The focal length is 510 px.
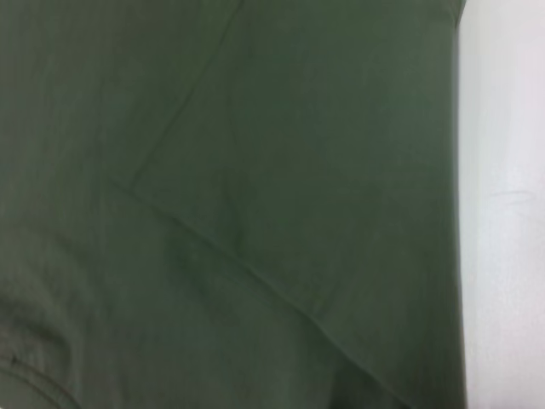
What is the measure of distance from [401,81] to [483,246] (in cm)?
7.5

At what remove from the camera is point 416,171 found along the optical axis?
0.683 feet

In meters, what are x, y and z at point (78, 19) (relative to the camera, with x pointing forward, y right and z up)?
(0.311, -0.119, 0.112)

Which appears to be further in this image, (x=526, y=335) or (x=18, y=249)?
(x=18, y=249)

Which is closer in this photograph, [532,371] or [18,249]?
[532,371]

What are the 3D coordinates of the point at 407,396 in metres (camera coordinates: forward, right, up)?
(0.197, 0.049, -0.072)

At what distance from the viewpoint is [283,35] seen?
0.25m

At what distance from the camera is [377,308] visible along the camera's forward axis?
8.12 inches

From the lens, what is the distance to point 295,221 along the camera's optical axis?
0.745ft

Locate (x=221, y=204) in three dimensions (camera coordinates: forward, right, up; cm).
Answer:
(24.4, -2.6, 0.1)

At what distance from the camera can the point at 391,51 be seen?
0.728 ft

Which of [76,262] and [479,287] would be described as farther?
[76,262]

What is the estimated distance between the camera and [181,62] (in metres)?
0.27

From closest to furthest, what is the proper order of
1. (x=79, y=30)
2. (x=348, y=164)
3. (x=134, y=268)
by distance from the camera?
(x=348, y=164) → (x=134, y=268) → (x=79, y=30)

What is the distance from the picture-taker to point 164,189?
260 mm

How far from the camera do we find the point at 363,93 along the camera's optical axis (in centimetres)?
22.4

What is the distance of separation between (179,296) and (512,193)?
0.499 feet

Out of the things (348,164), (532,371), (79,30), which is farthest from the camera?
(79,30)

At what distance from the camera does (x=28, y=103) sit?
319 millimetres

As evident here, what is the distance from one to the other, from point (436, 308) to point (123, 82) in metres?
0.20

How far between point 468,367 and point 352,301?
0.05 m

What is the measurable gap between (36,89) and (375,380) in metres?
0.26
